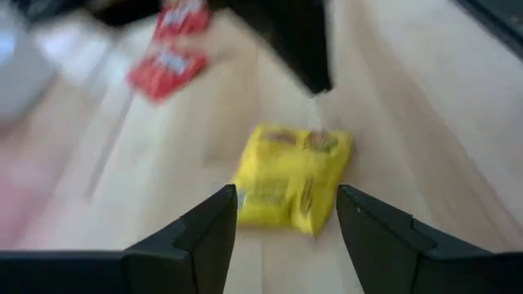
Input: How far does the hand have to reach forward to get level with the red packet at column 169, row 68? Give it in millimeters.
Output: Roughly 196 mm.
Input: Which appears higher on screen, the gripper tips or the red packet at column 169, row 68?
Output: The red packet at column 169, row 68.
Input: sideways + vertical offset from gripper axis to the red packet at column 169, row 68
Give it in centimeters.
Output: Left 11.1 cm, up 4.1 cm.
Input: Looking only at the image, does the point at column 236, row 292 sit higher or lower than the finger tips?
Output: Lower.
